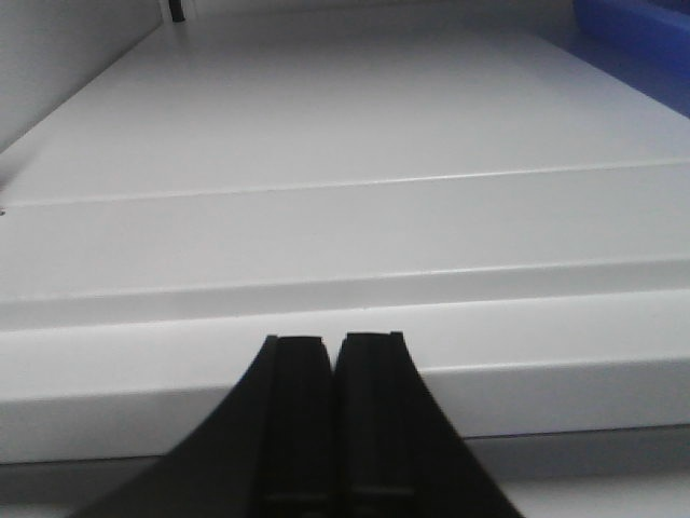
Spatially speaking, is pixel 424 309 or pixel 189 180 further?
pixel 189 180

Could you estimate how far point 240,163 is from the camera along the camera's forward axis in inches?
8.74

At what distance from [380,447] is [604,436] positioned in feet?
0.360

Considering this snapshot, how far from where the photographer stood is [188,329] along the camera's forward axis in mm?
158

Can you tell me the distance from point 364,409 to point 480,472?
0.80 inches

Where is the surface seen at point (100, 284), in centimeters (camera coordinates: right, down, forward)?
(-7.2, 1.5, 16.7)

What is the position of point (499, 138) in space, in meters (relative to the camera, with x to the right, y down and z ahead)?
(0.072, -0.042, 0.230)

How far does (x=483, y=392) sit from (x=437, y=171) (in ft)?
0.294

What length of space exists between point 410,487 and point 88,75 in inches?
14.17

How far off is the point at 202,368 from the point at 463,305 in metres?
0.077

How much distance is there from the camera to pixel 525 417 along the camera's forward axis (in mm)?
148

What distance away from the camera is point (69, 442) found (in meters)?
0.151

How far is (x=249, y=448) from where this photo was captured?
0.073 meters

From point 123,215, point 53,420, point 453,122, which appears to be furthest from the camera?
point 453,122

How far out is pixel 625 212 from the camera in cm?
17.1

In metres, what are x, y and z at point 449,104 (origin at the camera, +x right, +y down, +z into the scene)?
(0.060, -0.067, 0.274)

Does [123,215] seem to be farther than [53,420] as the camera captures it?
Yes

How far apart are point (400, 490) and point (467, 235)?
10.7cm

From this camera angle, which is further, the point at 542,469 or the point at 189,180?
the point at 189,180

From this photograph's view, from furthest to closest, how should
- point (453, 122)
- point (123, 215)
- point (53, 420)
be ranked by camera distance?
point (453, 122) > point (123, 215) > point (53, 420)

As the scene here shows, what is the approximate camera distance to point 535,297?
16.0 centimetres

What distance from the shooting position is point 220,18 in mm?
522

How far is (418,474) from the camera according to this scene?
0.071 m
